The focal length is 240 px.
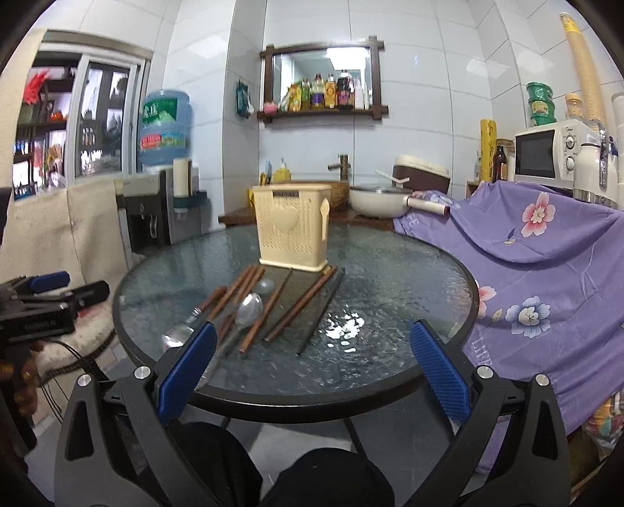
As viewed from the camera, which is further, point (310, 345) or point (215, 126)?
point (215, 126)

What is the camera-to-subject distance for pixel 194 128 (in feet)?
3.414

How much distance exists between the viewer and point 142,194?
888mm

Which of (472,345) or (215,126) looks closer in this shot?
(472,345)

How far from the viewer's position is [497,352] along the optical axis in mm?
452

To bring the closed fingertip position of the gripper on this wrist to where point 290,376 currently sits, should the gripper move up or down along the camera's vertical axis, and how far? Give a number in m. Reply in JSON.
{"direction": "down", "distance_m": 0.084}

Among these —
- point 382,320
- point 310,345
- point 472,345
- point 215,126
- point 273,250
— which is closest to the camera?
point 310,345

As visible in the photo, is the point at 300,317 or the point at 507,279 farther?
the point at 507,279

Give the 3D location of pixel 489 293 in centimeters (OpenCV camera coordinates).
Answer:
(52.1, 12.2, 55.7)

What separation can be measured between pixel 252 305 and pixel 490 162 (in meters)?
1.310

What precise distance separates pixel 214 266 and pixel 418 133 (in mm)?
1278

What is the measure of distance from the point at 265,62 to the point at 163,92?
0.735 meters

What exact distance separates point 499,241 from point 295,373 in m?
0.794

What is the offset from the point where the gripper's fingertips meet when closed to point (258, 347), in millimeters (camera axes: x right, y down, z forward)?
(-61, 71, 121)

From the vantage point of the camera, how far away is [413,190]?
3.419 ft

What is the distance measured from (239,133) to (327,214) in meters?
1.011

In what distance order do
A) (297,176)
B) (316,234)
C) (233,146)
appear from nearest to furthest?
1. (316,234)
2. (233,146)
3. (297,176)

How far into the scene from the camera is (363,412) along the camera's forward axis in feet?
0.602

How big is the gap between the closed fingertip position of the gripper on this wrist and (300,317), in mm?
190

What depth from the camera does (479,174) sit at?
3.537 ft

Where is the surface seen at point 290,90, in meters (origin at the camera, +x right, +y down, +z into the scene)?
(-0.124, -0.949, 1.175)

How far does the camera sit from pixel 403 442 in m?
0.641

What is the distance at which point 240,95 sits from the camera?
1.045 meters

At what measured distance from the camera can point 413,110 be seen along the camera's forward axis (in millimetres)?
1122

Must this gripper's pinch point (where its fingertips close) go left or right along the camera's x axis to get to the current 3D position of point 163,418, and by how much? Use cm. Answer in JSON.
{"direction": "left", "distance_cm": 5.0}

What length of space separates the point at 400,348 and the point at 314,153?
1.302 meters

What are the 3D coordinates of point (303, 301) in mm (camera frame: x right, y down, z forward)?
(-12, 71, 339)
